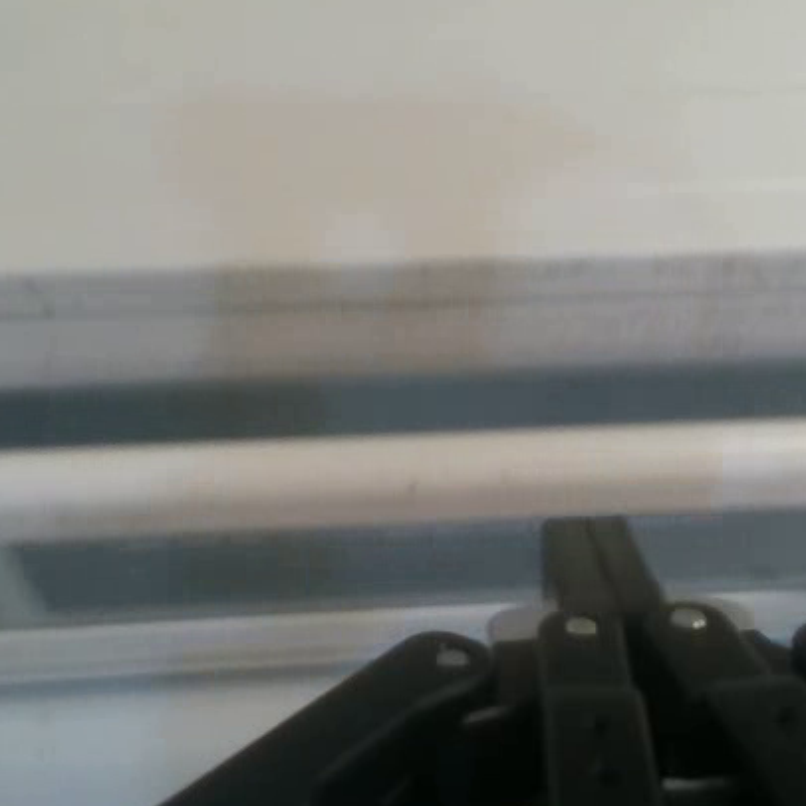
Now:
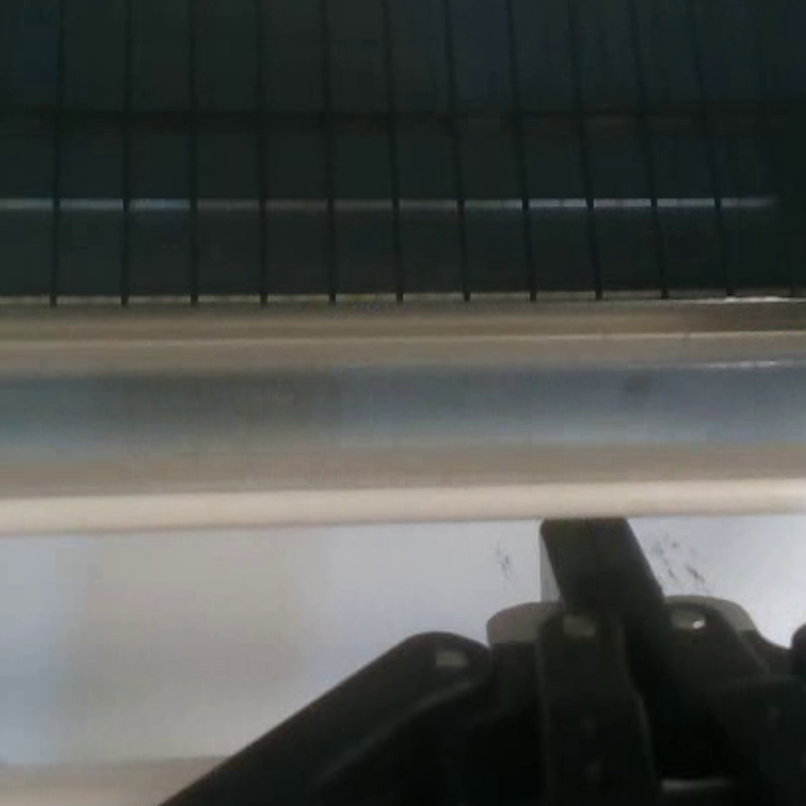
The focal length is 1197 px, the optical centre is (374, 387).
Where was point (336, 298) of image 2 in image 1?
[388, 600]
